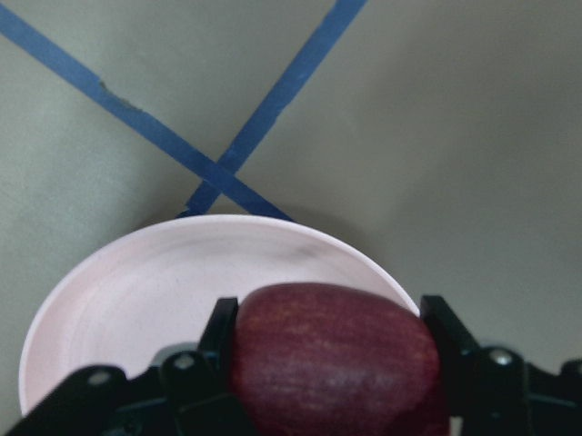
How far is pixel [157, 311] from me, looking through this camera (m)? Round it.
0.21

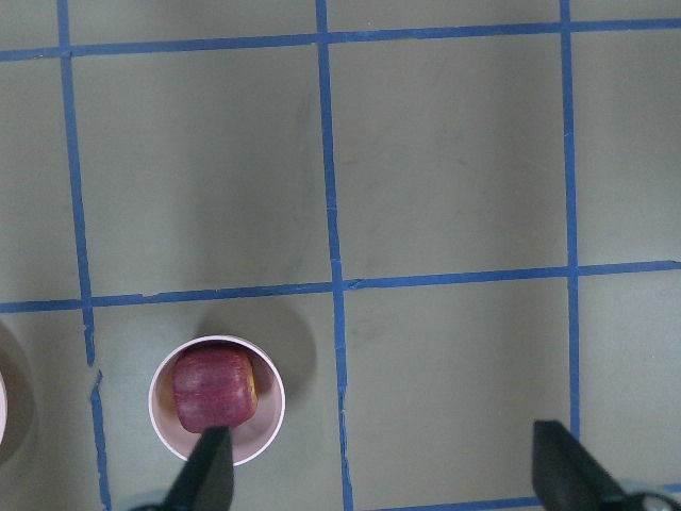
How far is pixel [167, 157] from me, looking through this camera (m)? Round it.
0.47

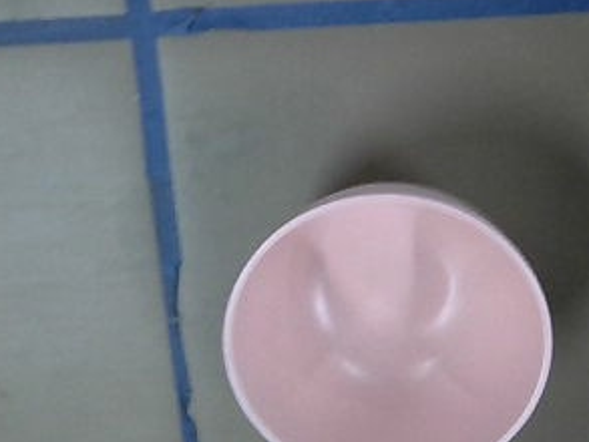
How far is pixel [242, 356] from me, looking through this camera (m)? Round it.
0.36

